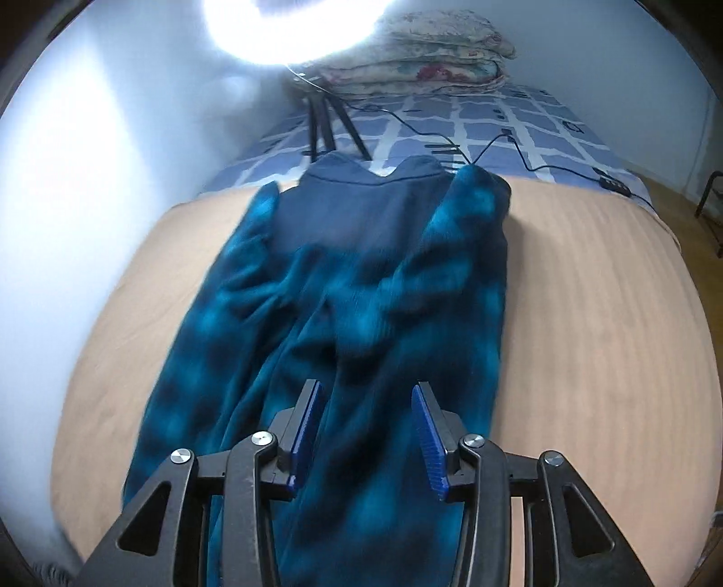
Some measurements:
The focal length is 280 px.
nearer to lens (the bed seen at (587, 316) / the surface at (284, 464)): The surface at (284, 464)
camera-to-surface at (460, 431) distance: 83 mm
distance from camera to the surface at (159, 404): 199 mm
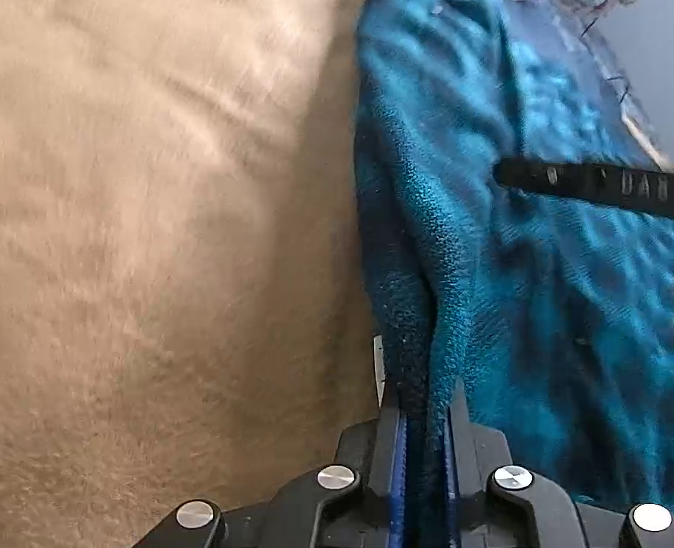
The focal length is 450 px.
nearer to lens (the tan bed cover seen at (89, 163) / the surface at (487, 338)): The tan bed cover seen at (89, 163)
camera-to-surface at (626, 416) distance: 215 mm
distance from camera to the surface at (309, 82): 229 mm
